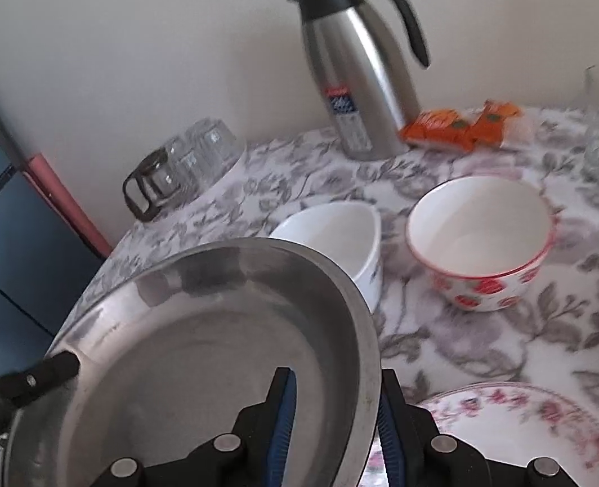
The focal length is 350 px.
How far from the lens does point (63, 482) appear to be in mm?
145

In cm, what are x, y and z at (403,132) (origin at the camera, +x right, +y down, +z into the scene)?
(13.2, -14.8, 42.0)

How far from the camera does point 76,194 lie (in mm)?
1319

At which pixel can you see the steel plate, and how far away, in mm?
(189, 369), 188 mm

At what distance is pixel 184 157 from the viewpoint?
593mm

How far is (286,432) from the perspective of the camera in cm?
8.8

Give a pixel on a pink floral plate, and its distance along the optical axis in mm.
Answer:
[521, 453], 148 mm

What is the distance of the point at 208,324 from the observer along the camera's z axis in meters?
0.20

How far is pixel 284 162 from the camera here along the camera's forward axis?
587mm

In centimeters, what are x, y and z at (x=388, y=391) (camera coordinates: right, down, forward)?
(2.6, 4.3, 9.3)

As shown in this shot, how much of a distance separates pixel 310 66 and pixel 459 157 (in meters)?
0.23

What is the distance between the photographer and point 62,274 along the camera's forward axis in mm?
1260

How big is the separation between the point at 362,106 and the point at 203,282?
31.0 cm

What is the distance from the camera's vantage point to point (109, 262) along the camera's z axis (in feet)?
2.19

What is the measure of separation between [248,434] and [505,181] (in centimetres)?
26.5

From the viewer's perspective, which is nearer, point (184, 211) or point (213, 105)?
point (184, 211)

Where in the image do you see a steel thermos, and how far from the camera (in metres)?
[357, 76], 0.391 metres

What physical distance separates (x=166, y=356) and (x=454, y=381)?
0.20 metres

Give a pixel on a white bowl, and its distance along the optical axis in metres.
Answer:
[329, 239], 0.335 metres

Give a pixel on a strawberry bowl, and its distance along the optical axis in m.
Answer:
(478, 233), 0.287 m

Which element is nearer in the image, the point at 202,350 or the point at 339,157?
the point at 202,350

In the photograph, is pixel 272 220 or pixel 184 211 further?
pixel 184 211
